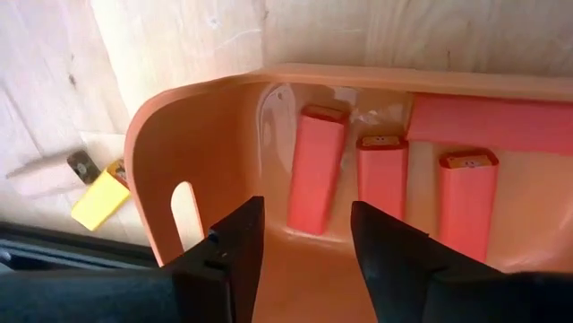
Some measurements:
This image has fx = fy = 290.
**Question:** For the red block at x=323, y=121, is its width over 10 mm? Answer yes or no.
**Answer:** Yes

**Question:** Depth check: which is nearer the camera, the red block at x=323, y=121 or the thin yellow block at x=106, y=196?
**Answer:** The red block

